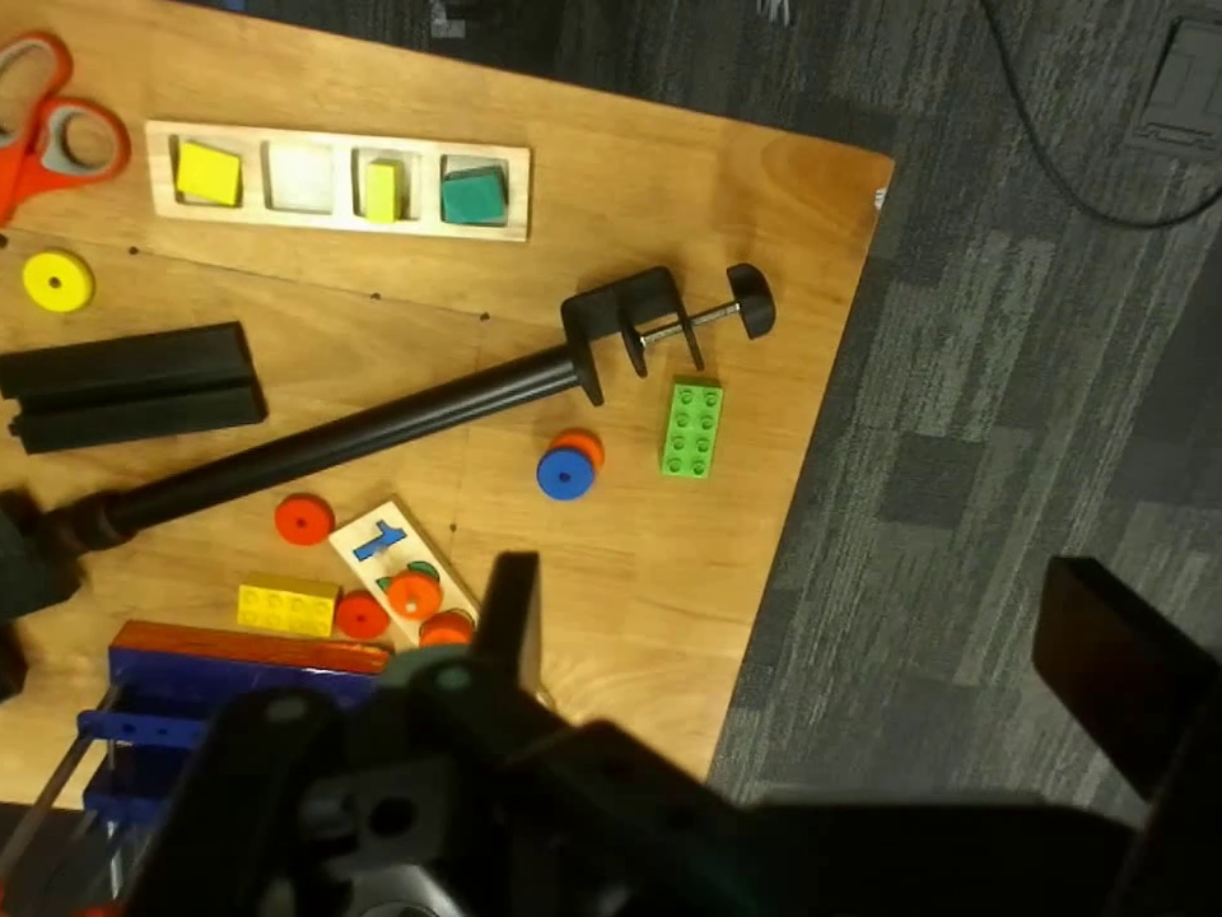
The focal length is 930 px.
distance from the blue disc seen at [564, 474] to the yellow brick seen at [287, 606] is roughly 218 mm
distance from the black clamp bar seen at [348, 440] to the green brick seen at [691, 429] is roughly 218 mm
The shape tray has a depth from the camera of 556 mm.
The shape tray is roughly 55 mm across.
